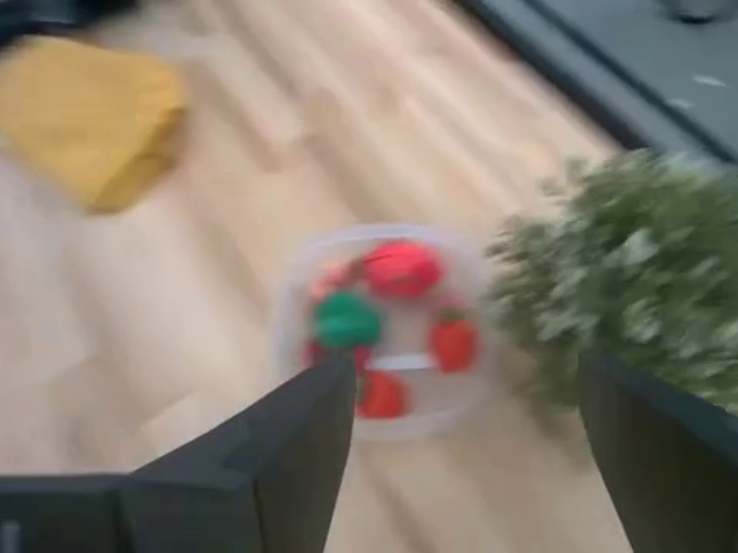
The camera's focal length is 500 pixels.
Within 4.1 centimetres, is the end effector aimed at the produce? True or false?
False
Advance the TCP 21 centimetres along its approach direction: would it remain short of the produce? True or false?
True
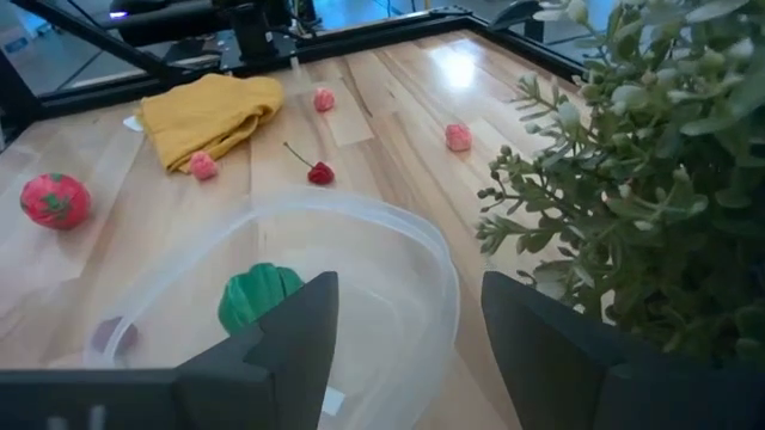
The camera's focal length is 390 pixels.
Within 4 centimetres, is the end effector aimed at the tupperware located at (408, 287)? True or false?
False
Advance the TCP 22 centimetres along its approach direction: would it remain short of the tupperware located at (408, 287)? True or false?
False
